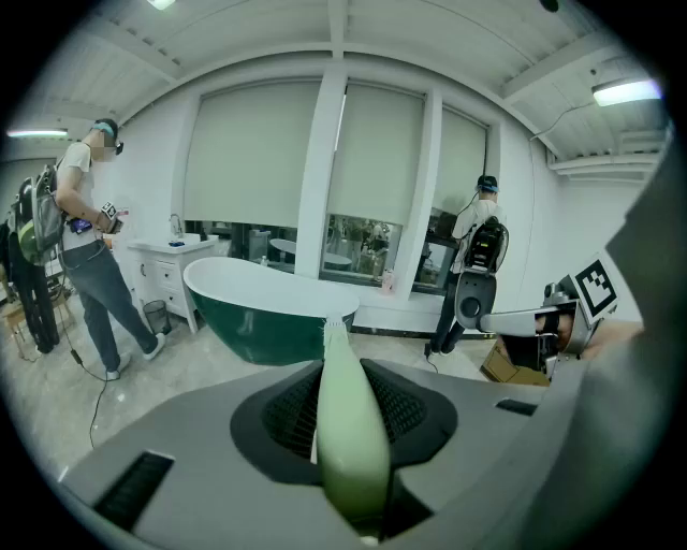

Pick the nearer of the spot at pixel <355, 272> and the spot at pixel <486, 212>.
The spot at pixel <486, 212> is the nearer one.
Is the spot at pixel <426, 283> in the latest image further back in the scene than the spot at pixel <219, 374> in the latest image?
Yes
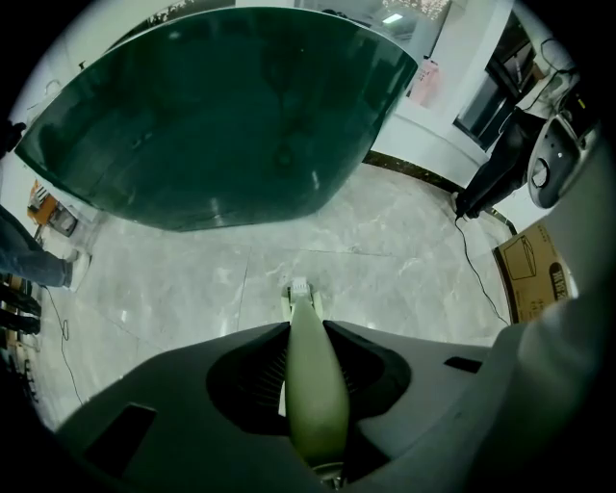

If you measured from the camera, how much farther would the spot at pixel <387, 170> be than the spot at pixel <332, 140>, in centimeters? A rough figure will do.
Roughly 55 centimeters farther from the camera.
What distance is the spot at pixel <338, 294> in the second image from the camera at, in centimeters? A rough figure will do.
Its depth is about 45 centimeters.
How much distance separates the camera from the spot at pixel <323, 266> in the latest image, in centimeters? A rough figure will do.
Maybe 48 centimeters.
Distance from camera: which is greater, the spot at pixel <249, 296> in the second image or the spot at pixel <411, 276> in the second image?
The spot at pixel <411, 276> in the second image is further.
